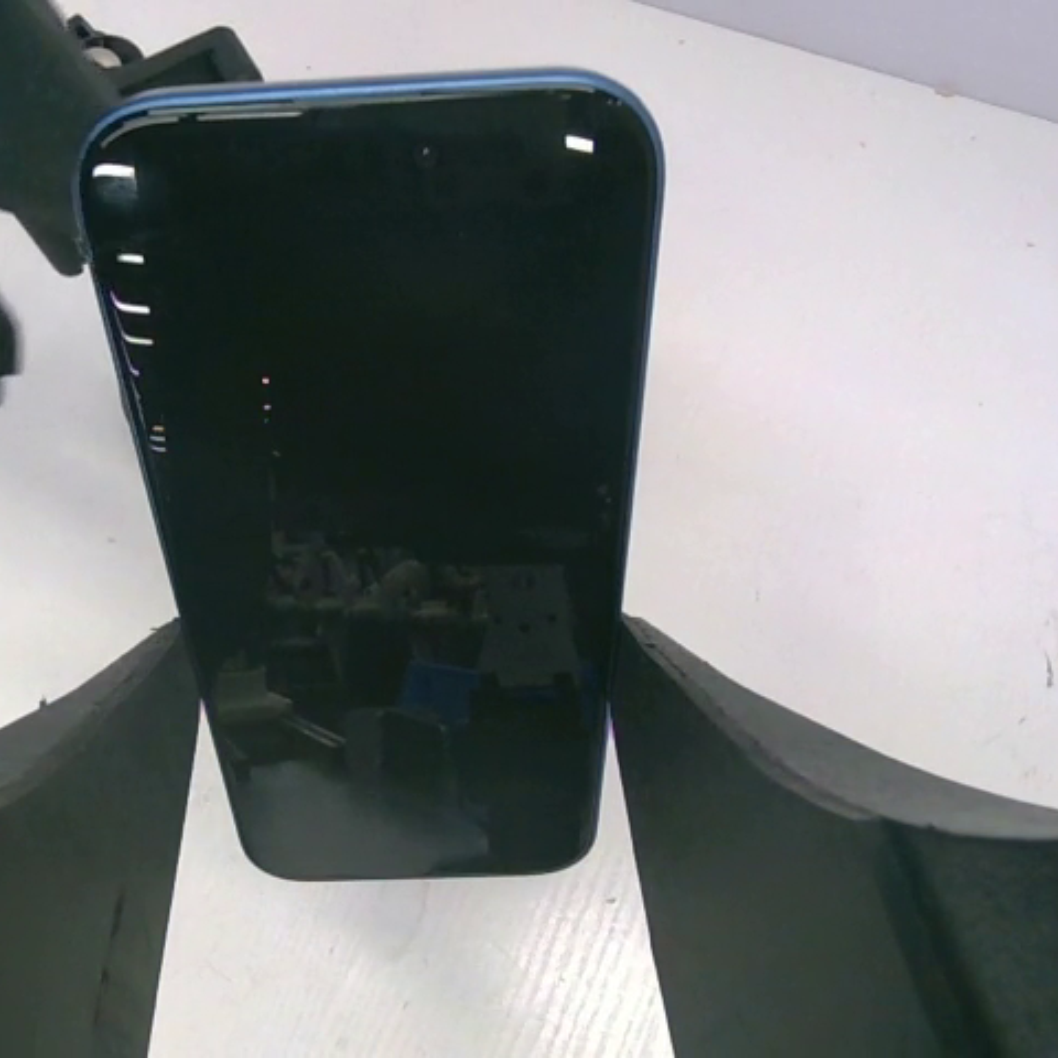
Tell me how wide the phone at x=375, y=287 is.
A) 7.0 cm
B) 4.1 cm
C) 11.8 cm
A)
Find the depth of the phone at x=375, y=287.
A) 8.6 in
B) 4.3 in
B)
